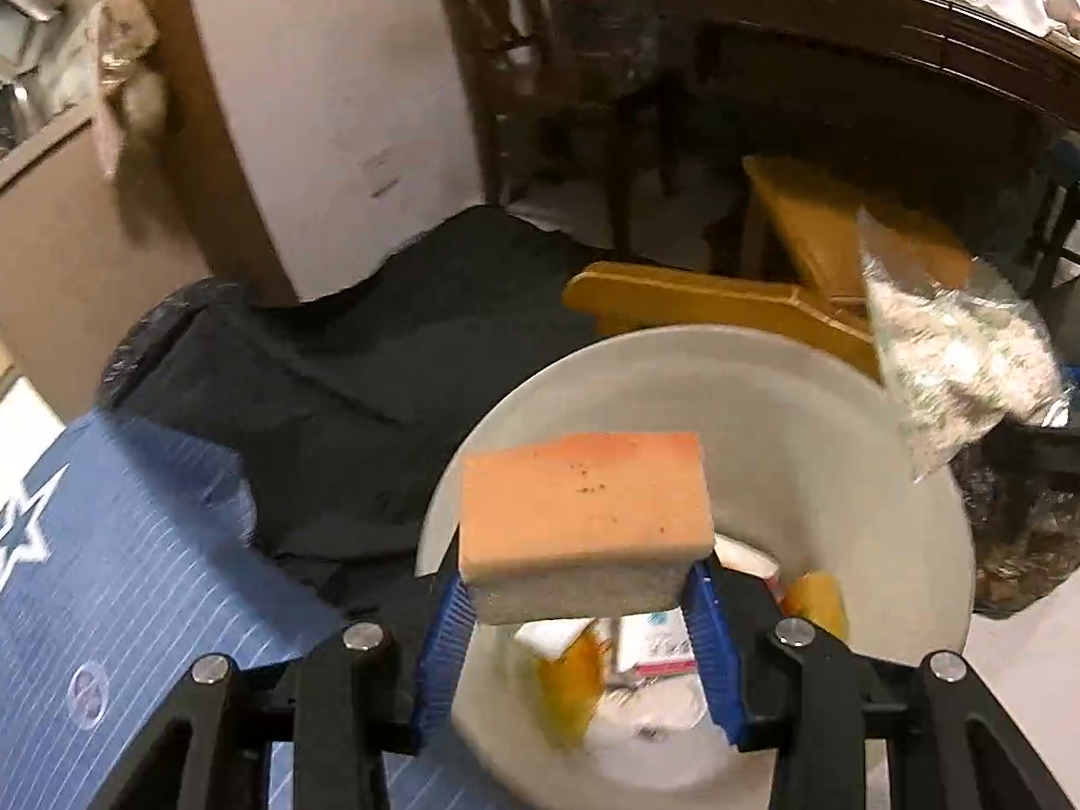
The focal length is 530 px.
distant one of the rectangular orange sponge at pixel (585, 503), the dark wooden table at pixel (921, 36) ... dark wooden table
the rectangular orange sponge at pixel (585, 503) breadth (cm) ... 4.8
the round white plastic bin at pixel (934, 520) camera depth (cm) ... 21.5
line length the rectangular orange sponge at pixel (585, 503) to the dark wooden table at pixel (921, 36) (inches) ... 21.5
